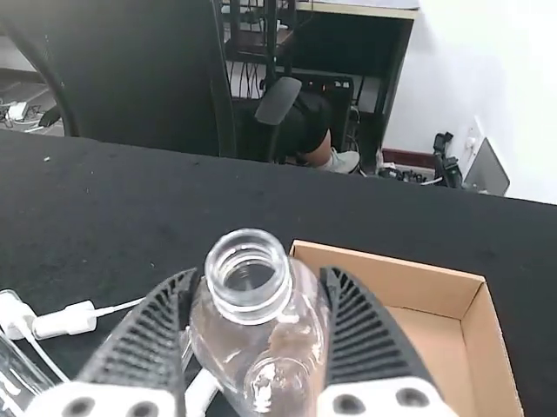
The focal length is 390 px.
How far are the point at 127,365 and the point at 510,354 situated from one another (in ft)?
1.004

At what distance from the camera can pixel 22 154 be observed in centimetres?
48.8

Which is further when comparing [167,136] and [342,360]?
[167,136]

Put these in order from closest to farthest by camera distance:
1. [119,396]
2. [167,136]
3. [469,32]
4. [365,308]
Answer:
[119,396] < [365,308] < [167,136] < [469,32]

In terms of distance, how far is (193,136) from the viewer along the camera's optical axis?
0.797 m

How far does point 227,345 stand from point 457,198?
388 millimetres

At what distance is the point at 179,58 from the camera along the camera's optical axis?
0.697 metres

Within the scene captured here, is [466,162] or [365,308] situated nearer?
[365,308]

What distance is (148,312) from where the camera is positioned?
0.341 ft

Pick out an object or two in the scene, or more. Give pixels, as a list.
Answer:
- clear bottle [255,339]

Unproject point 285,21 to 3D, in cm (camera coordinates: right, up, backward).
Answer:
(3.8, 57.9, -125.2)

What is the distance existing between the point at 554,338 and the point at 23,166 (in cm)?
56.0

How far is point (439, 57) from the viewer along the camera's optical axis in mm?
1424

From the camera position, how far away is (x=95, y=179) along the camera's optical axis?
1.471ft

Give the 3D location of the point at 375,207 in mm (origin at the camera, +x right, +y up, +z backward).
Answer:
(108, -4, -419)

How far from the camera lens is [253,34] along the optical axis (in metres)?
1.267

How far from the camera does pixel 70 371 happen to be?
10.99 inches

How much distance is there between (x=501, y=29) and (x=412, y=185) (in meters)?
0.996
